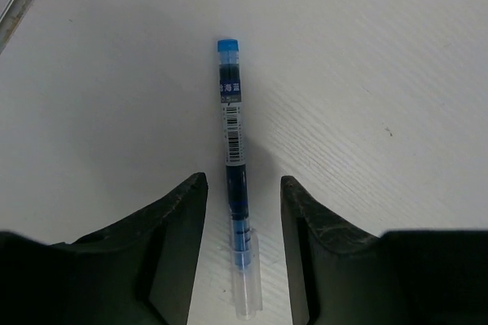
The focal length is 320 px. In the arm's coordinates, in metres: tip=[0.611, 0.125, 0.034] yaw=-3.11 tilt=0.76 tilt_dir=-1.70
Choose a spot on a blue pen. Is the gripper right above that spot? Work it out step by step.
Blue pen: at (234, 151)
Going straight down, the gripper lands at: (241, 180)
Gap right in the image ≈ -0.004 m
Gap up in the image ≈ 0.013 m
Image right, in the arm's axes = (cos(yaw), sin(yaw)) = (cos(-3.11), sin(-3.11)) = (-1.000, -0.032)
Image up, in the arm's axes = (-sin(yaw), cos(yaw)) = (0.032, -1.000)
Move = gap right * image right + gap up * image up = -0.004 * (-1.000, -0.032) + 0.013 * (0.032, -1.000) = (0.004, -0.013) m
Target = tip + move = (0.611, 0.125) + (0.004, -0.013) = (0.615, 0.112) m
Length of the move = sqrt(0.004^2 + (-0.013)^2) = 0.014 m
Lined up (within 0.02 m)? 0.014 < 0.02, so yes
